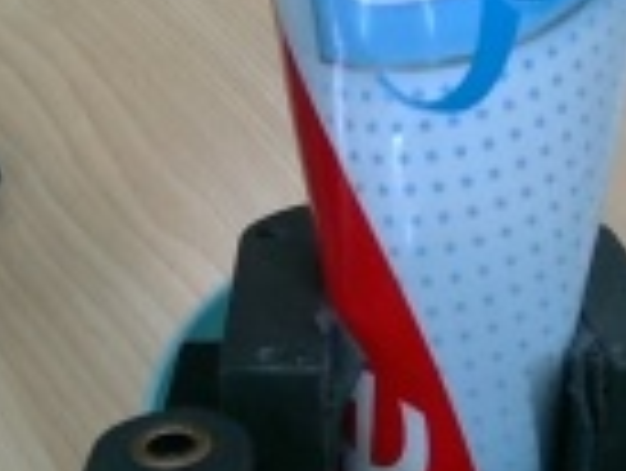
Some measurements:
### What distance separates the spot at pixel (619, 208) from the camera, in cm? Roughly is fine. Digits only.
32

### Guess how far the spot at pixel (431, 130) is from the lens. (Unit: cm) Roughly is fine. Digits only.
7

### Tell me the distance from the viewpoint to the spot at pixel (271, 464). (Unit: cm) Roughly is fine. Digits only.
7

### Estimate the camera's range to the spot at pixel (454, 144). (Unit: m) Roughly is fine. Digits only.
0.07

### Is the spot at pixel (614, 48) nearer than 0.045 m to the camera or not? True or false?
False.

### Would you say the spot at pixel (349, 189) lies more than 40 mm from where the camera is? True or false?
True.

